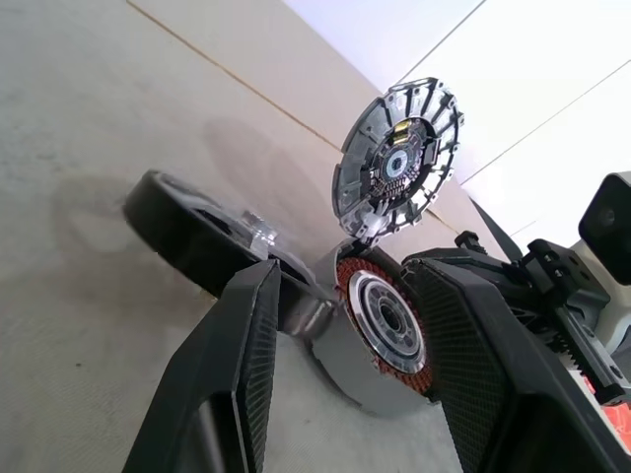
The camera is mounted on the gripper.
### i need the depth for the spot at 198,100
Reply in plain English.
24.0cm.

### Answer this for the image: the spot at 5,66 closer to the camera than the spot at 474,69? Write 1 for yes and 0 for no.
1

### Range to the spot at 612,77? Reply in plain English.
Estimated at 83.6cm.

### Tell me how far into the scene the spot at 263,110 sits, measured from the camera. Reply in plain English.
29.9cm, roughly.

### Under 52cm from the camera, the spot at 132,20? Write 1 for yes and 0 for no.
1

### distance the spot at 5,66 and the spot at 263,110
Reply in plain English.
Roughly 17.3cm.

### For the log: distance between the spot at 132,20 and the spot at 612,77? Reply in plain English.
I'd say 100.4cm.

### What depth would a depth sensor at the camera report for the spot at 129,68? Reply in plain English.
I'd estimate 20.8cm.

